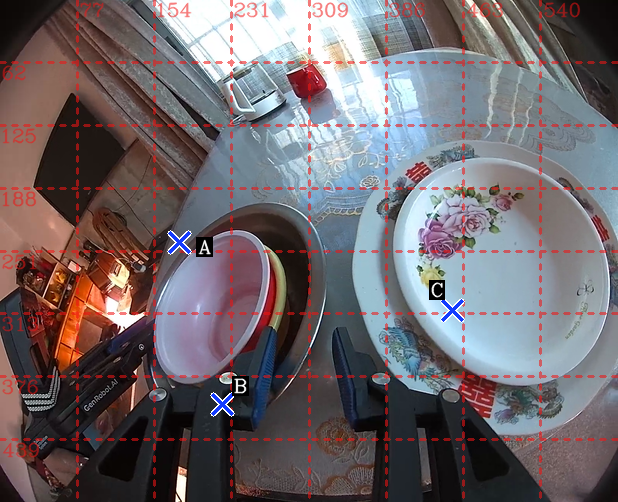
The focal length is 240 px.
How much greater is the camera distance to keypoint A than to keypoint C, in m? It's 0.250 m deeper.
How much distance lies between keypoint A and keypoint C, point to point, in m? About 0.391 m.
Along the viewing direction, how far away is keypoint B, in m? Estimated at 0.062 m.
